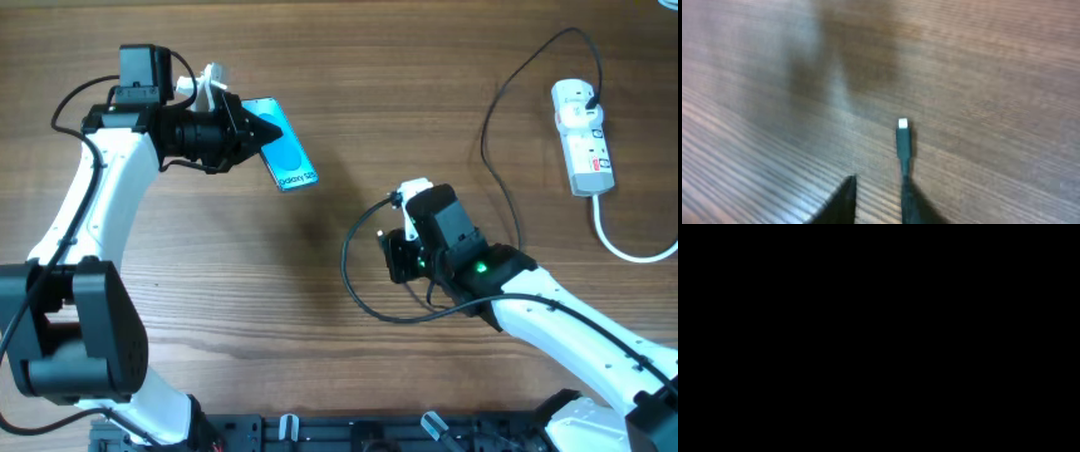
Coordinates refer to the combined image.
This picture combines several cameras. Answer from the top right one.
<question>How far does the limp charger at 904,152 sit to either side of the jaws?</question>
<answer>1.9 cm right or so.</answer>
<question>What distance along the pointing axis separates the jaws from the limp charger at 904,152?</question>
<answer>Around 5.5 cm forward.</answer>
